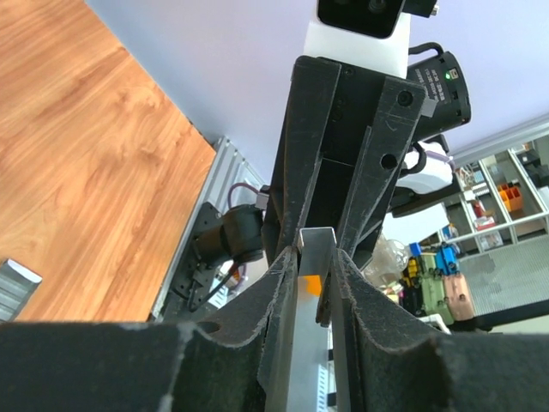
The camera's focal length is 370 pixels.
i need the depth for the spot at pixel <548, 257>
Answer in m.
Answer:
3.809 meters
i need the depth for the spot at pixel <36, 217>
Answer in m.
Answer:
0.458 meters
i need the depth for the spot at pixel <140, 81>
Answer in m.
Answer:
0.696 meters
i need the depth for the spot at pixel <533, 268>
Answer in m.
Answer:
3.837 meters
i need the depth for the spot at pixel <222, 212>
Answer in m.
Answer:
0.761 meters
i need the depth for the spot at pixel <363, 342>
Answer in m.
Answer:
0.061 meters
